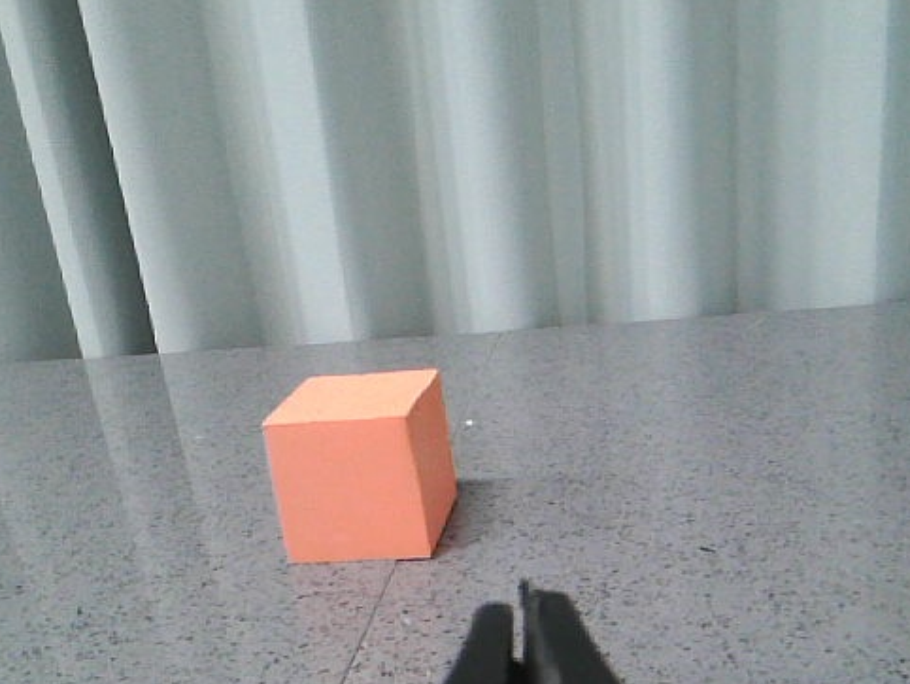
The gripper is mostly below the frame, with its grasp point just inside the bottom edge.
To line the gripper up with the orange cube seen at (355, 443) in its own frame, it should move 64mm to the left and 67mm down.
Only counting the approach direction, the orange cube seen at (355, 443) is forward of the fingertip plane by 236mm.
